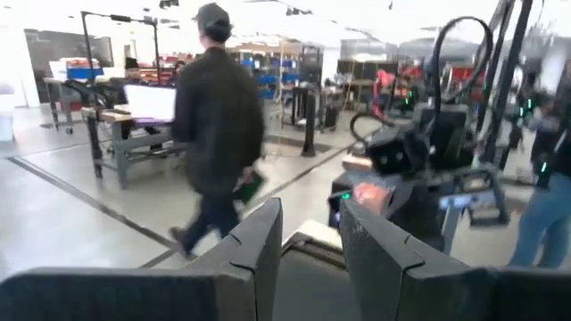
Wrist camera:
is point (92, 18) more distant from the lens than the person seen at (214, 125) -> Yes
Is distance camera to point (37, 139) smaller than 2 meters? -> No
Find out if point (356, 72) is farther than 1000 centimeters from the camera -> No
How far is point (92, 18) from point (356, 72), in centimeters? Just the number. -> 454.5
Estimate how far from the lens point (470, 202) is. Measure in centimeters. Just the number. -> 27.4
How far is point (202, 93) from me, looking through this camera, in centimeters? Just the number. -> 145.6
